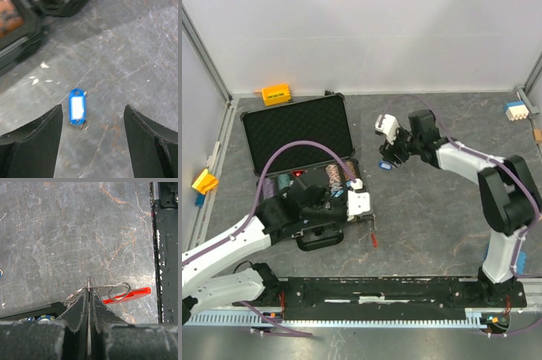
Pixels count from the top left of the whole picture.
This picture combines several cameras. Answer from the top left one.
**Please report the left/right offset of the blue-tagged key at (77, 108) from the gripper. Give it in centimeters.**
2.2 cm to the left.

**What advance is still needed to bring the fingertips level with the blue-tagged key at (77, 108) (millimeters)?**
~36 mm.

